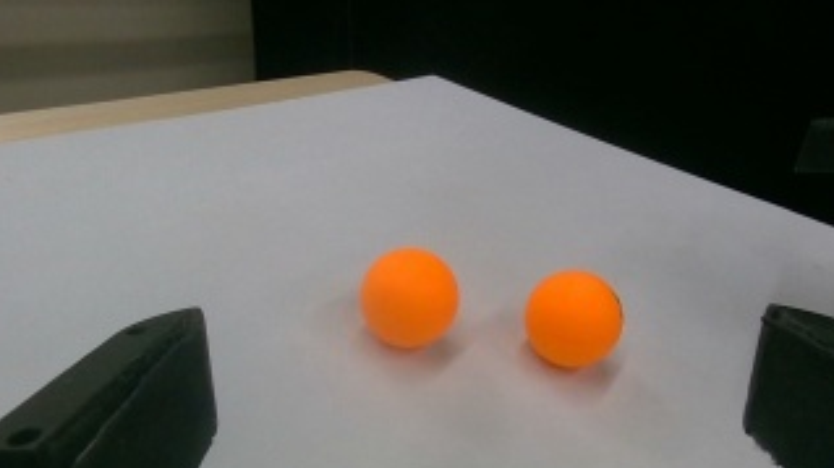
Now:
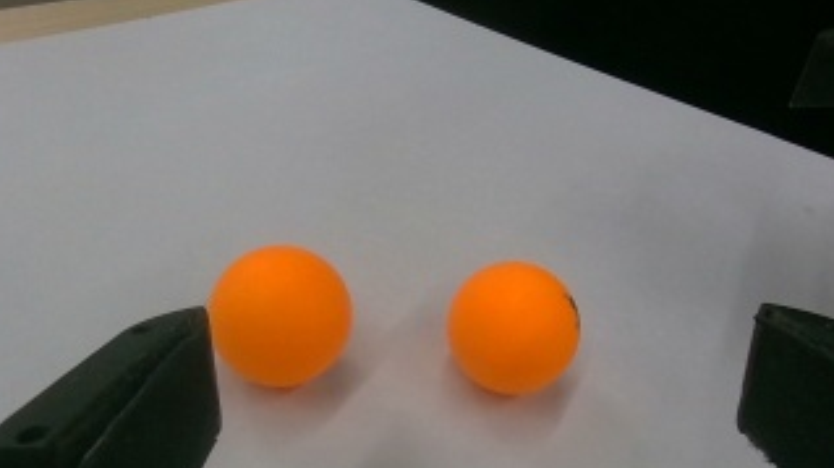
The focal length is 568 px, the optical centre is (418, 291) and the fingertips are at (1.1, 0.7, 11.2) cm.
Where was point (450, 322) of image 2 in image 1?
[528, 311]
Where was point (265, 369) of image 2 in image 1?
[396, 334]
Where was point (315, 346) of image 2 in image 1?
[432, 319]
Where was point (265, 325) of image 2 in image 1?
[402, 298]
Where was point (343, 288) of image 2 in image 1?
[454, 282]
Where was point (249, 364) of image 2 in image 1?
[385, 329]
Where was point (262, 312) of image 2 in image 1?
[400, 289]
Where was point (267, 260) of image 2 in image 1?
[403, 256]
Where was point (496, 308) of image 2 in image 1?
[562, 298]
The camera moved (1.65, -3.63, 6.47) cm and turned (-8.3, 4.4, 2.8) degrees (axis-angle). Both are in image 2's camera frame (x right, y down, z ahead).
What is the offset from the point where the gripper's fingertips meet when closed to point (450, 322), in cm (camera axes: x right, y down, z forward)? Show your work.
In image 1: (528, 311)
Lens distortion: small
Corrected for the turn = (528, 311) rotated by (8.3, -4.4, -2.8) degrees = (483, 224)
Shift in y = 224 - 322 = -98 px
Pixels from centre = 224 - 291 = -67 px
Depth = (focal length × move down - pixels from centre × move ahead) / shift = (568 × (-3.63) - (-67) × 6.47) / (-98) = (-2061.84 - (-433.49)) / (-98) = -1628.35 / (-98) = 16.6 cm
Right of the camera = (x - centre x) × depth / focal length = (450 - 418) × 16.6 / 568 = 0.9 cm
Down from the camera = (y - centre y) × depth / focal length = (322 - 291) × 16.6 / 568 = 0.9 cm
Offset = (right, down, depth) - fingertips = (0.9, 0.9, 16.6) - (1.1, 0.7, 11.2) = (-0.2, 0.2, 5.4) cm
Is that point where the fingertips would close? no
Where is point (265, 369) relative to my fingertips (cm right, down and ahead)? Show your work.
In image 1: (396, 334)
Lens distortion: small
Corrected for the turn = (396, 334) rotated by (8.3, -4.4, -2.8) degrees = (352, 254)
Shift in y = 254 - 369 = -115 px
Pixels from centre = 254 - 291 = -37 px
Depth = (focal length × move down - pixels from centre × move ahead) / shift = (568 × (-3.63) - (-37) × 6.47) / (-115) = (-2061.84 - (-239.39)) / (-115) = -1822.45 / (-115) = 15.8 cm
Right of the camera = (x - centre x) × depth / focal length = (265 - 418) × 15.8 / 568 = -4.3 cm
Down from the camera = (y - centre y) × depth / focal length = (369 - 291) × 15.8 / 568 = 2.2 cm
Offset = (right, down, depth) - fingertips = (-4.3, 2.2, 15.8) - (1.1, 0.7, 11.2) = (-5.4, 1.5, 4.6) cm
Is that point where the fingertips would close? no
